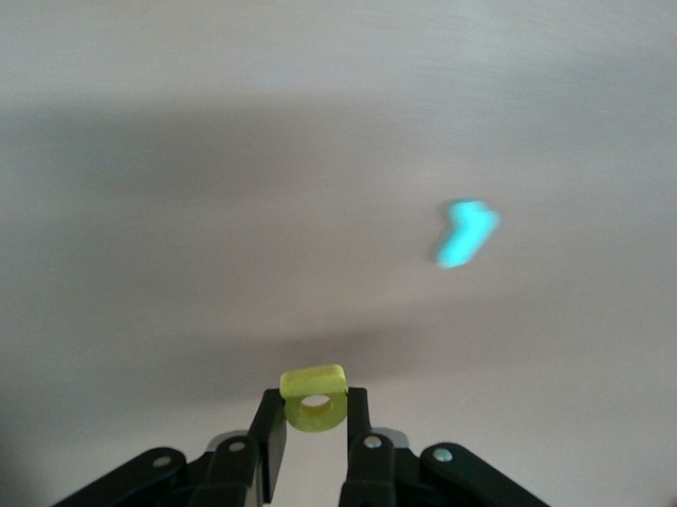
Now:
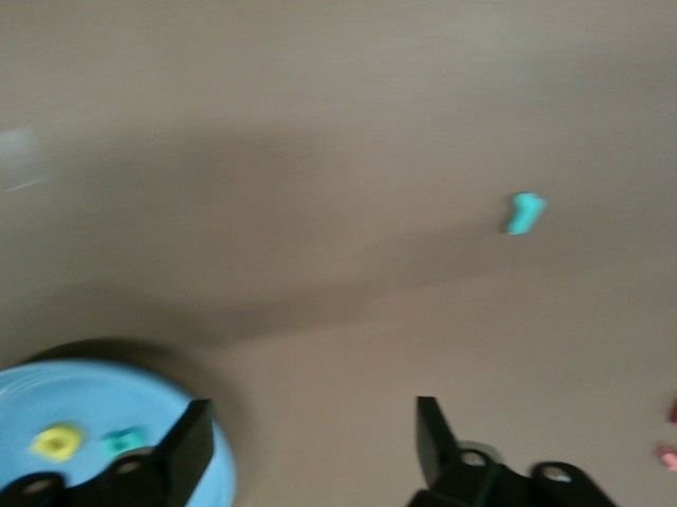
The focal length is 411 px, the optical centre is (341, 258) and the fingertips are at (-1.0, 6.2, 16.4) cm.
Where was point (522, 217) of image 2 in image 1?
[462, 239]
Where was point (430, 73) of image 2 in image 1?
out of view
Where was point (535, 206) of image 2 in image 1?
[482, 223]
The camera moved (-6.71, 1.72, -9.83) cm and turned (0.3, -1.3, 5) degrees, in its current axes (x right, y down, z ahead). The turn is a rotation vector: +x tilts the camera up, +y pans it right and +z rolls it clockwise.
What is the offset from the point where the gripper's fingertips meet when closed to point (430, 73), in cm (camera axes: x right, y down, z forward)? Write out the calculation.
Same point in image 1: out of view, so can't triangulate
Estimated depth ≈ 23.4 cm
Right of the camera = (x - centre x) × depth / focal length = (430 - 341) × 23.4 / 411 = 5.1 cm
Down from the camera = (y - centre y) × depth / focal length = (73 - 258) × 23.4 / 411 = -10.5 cm
Offset = (right, down, depth) - fingertips = (5.1, -10.5, 23.4) - (-1.0, 6.2, 16.4) = (6.1, -16.7, 7.0) cm
Would the fingertips close on that exact spot? no
